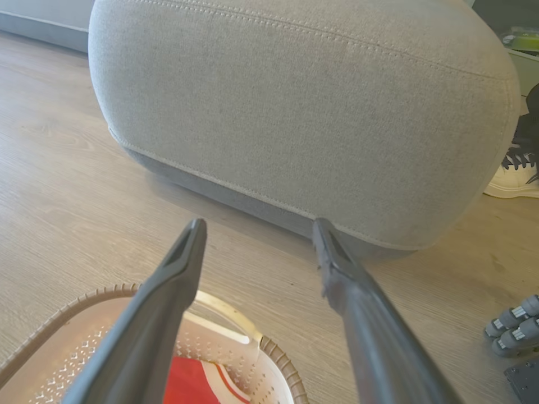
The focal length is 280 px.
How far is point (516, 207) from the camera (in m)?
0.669
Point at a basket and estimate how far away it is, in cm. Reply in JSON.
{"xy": [33, 377], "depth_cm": 21.5}
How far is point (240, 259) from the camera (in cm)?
46.2
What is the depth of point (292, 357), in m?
0.363
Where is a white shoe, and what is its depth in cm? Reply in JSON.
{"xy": [515, 183], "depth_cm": 67.6}
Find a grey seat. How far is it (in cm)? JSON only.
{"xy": [315, 108], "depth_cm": 29.5}
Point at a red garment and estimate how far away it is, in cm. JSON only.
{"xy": [200, 385], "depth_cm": 27.7}
